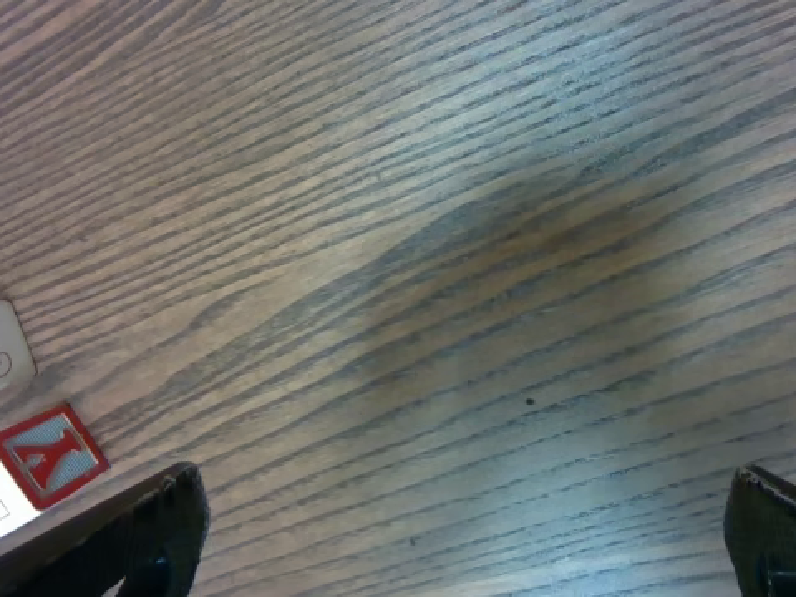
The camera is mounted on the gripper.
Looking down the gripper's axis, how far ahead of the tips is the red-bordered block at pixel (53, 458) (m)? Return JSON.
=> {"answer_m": 0.070}
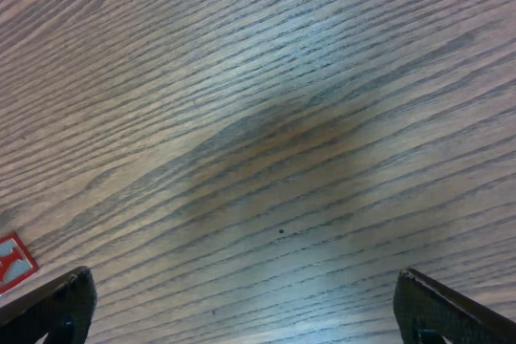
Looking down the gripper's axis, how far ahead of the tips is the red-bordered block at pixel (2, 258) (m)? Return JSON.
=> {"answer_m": 0.071}
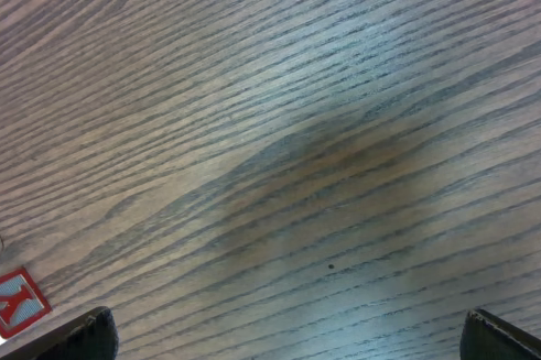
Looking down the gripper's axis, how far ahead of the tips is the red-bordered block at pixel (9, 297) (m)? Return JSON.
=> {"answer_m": 0.070}
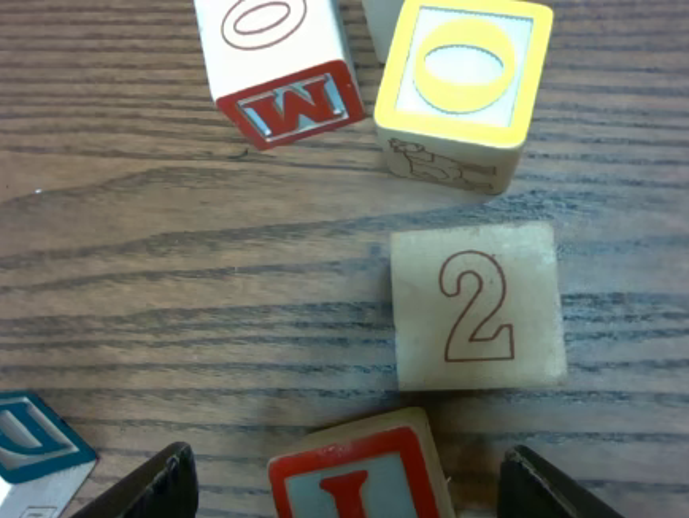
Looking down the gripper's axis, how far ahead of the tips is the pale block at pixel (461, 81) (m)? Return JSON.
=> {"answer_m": 0.036}
